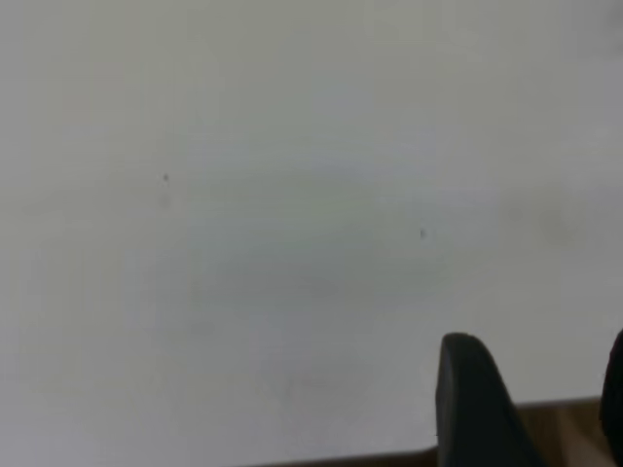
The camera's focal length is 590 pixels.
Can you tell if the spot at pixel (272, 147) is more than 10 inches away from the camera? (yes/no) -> Yes
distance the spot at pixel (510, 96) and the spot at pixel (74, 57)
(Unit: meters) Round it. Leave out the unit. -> 0.38
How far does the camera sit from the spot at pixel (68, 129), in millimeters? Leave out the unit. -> 502
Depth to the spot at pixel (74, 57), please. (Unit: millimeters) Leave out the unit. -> 534
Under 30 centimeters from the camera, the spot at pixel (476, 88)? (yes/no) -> No
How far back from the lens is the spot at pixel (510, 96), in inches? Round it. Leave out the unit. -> 20
